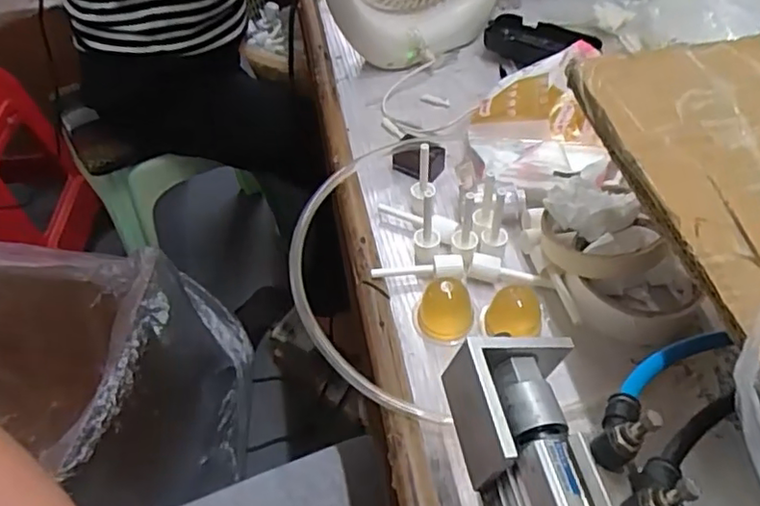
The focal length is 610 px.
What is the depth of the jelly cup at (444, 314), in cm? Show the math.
Endpoints: (446, 278), (446, 343)
Physical size ~ 4.3 cm
Size in pixels = 343 - 278 = 65 px
Depth = focal length * physical size / size in pixels = 610 * 4.3 / 65 = 40.4 cm
